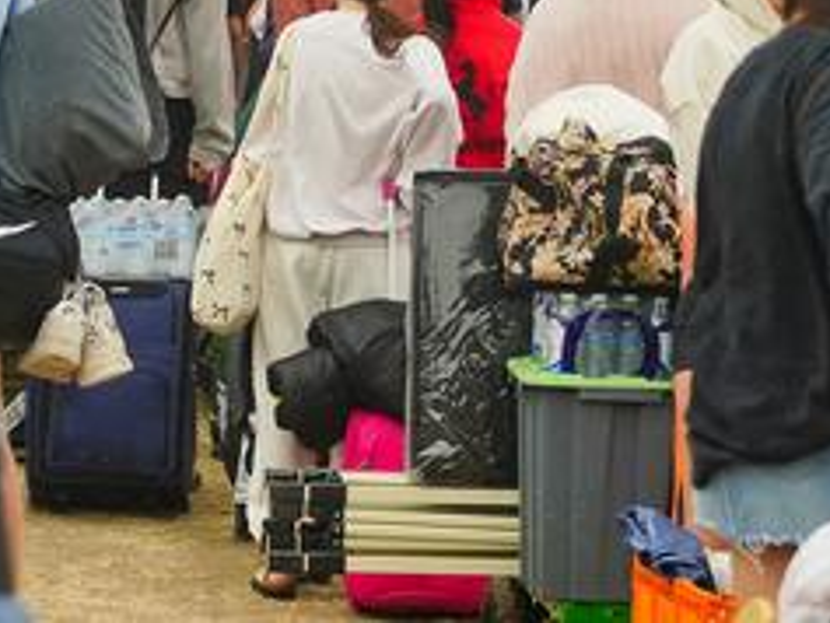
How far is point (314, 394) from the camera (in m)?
16.249
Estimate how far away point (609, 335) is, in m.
13.893
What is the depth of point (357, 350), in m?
16.031
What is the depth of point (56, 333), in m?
14.210
